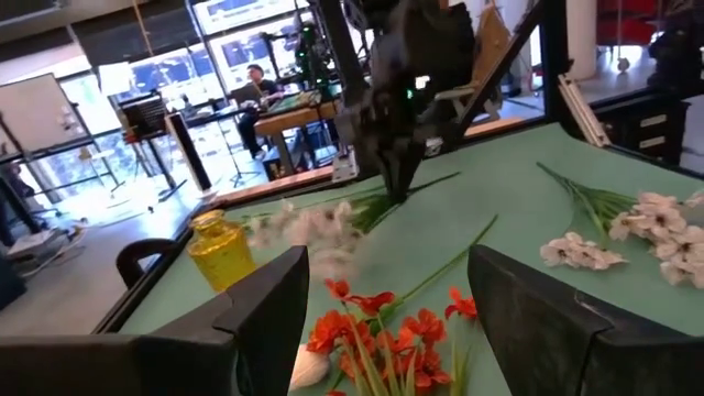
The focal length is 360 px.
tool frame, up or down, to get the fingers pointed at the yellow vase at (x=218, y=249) down
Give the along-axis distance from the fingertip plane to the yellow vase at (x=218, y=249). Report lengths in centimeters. 29.0
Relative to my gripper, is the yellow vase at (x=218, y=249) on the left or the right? left
